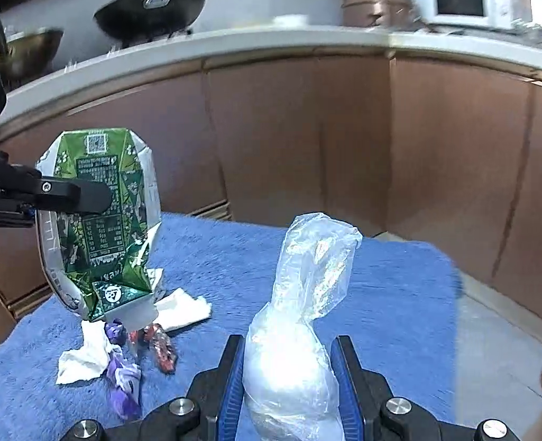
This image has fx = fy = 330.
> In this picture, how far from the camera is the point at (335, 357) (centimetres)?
9.6 centimeters
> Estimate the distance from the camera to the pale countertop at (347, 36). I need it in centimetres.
73.6 centimeters
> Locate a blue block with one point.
no blue block visible
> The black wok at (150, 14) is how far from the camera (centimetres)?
63.8 centimeters
